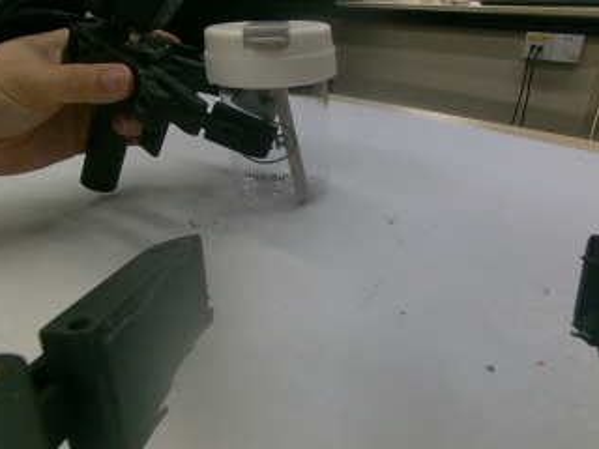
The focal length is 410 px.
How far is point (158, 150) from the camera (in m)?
0.261
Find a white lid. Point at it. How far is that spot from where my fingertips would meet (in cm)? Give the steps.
Where the fingertips would meet: pixel (387, 247), depth ≈ 11.2 cm
White lid: pixel (262, 55), depth ≈ 22.4 cm
Forward = object depth - fingertip depth = 22.4 - 11.2 = 11.2 cm
Right of the fingertips ≈ -6.0 cm
Down from the fingertips ≈ -10.0 cm
Total distance = √(forward² + right² + down²) = √(11.2² + (-6.0)² + (-10.0)²) = 16.2 cm
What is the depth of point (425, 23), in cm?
145.9
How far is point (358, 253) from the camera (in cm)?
24.1
